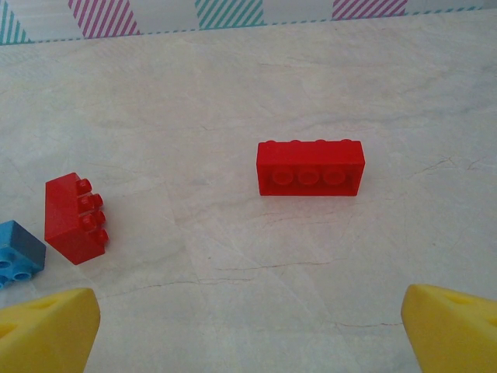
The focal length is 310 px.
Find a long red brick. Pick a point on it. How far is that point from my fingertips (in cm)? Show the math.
Where the fingertips would meet: at (249, 302), depth ≈ 9.3 cm
Long red brick: at (311, 167), depth ≈ 18.3 cm
Ahead = object depth - fingertip depth = 18.3 - 9.3 = 9.0 cm
Right of the fingertips ≈ 3.8 cm
Down from the fingertips ≈ -4.7 cm
Total distance = √(ahead² + right² + down²) = √(9.0² + 3.8² + (-4.7)²) = 10.8 cm
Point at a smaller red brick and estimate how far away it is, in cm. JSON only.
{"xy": [74, 217], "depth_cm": 17.3}
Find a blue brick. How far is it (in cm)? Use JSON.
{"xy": [15, 256], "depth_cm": 17.2}
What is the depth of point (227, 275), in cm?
17.4
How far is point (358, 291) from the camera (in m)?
0.161
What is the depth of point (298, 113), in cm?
26.0
